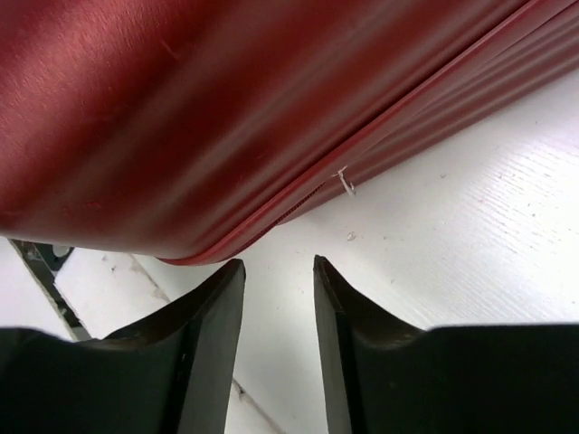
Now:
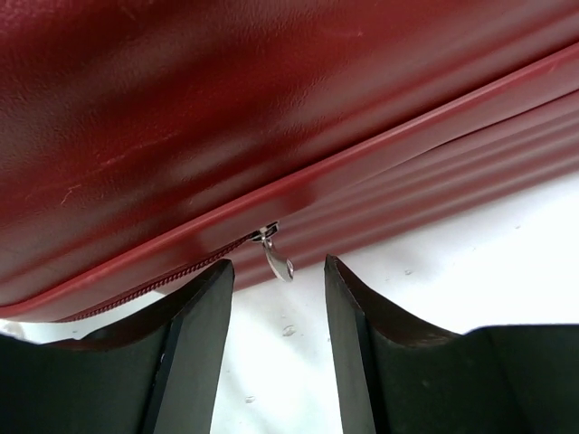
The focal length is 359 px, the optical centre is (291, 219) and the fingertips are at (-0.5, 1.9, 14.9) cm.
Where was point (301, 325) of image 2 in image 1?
[361, 230]
